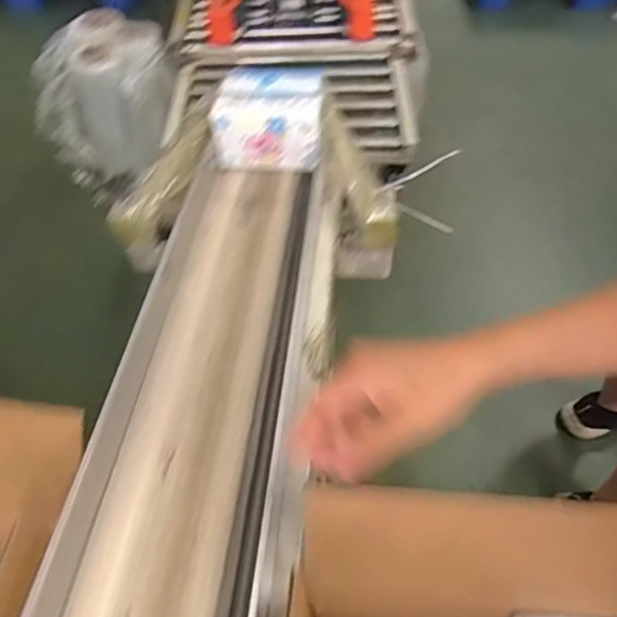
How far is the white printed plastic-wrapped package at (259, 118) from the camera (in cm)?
76.6
